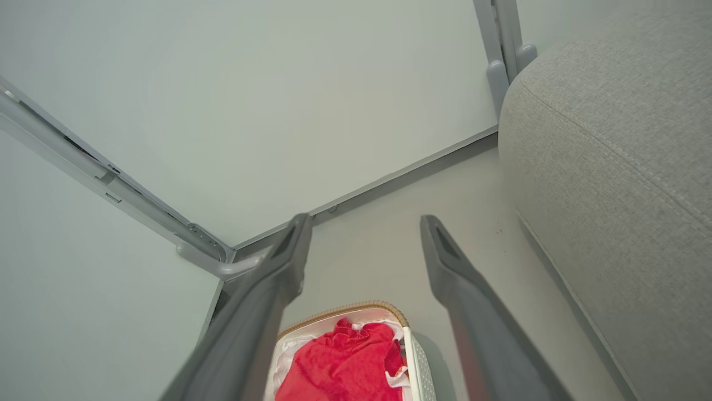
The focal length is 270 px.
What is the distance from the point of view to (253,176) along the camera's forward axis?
2.523 ft

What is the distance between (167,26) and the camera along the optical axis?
52.2cm

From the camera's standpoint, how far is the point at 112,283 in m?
0.59

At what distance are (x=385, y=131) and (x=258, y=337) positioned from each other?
0.67 meters

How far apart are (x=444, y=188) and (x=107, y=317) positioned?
33.10 inches

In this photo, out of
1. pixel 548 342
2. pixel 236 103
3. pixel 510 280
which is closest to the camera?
pixel 548 342

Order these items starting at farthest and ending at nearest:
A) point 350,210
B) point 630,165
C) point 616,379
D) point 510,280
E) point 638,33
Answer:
point 350,210 > point 510,280 > point 616,379 > point 638,33 > point 630,165

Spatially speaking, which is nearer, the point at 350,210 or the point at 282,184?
the point at 282,184

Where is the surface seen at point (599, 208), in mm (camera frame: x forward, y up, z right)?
(231, -7, 212)

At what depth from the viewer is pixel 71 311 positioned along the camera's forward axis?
512mm

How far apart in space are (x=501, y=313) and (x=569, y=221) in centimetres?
27.7

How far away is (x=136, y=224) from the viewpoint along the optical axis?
69.1 cm

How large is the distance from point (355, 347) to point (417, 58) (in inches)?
22.85

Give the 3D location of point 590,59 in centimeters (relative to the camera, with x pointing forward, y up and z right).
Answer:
(27.7, 14.7, 24.7)

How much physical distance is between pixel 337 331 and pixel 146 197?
70.4cm

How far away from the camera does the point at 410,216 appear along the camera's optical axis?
2.422 feet

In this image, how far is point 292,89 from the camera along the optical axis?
618 millimetres

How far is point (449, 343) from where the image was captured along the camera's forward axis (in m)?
0.49

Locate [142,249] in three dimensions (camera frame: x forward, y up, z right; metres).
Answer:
(0.680, -0.127, -0.541)

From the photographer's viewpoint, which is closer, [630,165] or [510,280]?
[630,165]

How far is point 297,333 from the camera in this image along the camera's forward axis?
1.652 ft

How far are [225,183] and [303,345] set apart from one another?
51.7cm
